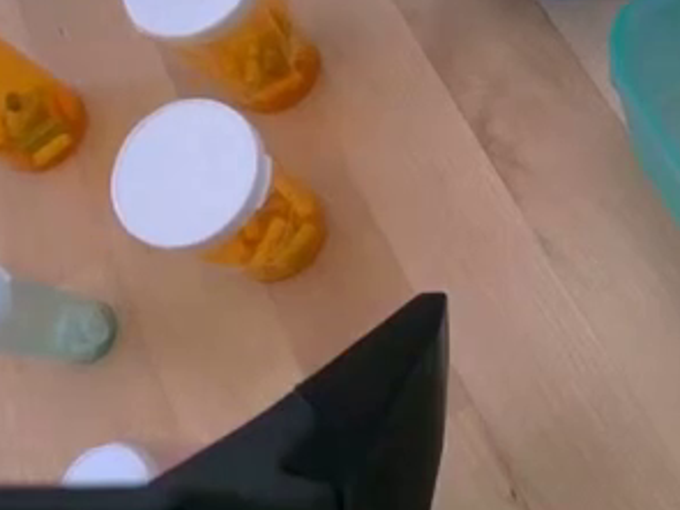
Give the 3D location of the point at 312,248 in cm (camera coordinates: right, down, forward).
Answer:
(-0.8, -0.3, 26.5)

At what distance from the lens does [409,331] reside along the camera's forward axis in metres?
0.091

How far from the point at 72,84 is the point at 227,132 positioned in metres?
0.135

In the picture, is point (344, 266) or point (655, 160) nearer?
point (655, 160)

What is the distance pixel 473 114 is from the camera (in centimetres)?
26.2

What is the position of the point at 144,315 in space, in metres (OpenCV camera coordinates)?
(-0.067, 0.021, 0.285)

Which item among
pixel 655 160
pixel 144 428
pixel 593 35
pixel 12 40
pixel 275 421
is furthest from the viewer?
pixel 12 40

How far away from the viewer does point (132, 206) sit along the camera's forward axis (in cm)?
21.7

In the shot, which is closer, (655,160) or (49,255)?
(655,160)

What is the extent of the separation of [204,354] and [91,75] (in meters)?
0.126

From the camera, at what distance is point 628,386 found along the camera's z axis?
224 mm

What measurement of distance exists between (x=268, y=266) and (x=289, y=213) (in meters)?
0.020

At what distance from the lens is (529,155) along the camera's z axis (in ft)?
0.824

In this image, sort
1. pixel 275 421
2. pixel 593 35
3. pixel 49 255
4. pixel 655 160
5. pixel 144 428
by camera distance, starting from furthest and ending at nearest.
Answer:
pixel 49 255 → pixel 144 428 → pixel 593 35 → pixel 655 160 → pixel 275 421

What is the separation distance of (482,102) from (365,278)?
0.075 m

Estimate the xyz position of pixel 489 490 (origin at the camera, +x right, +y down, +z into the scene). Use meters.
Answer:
(0.047, 0.073, 0.231)

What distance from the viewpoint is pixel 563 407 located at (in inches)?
9.02

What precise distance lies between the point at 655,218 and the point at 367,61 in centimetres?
12.1

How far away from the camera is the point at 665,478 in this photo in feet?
0.703

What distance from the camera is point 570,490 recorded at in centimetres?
22.3

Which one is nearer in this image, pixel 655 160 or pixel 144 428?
pixel 655 160

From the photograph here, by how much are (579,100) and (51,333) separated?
190mm

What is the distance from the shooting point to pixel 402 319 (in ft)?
0.316
